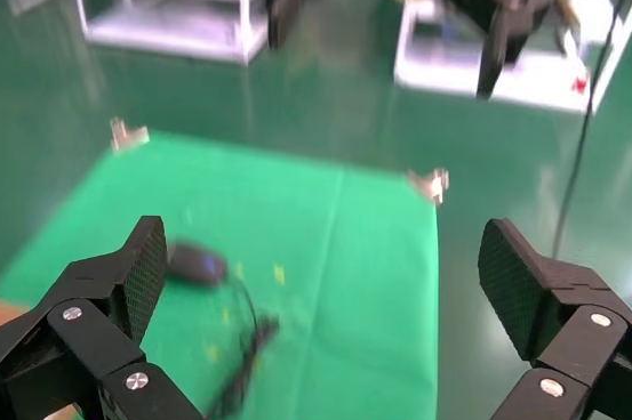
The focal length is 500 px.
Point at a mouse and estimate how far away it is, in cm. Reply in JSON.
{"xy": [196, 264], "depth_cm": 62.1}
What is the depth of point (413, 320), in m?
0.616
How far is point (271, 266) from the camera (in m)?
0.666
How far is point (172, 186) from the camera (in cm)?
77.2
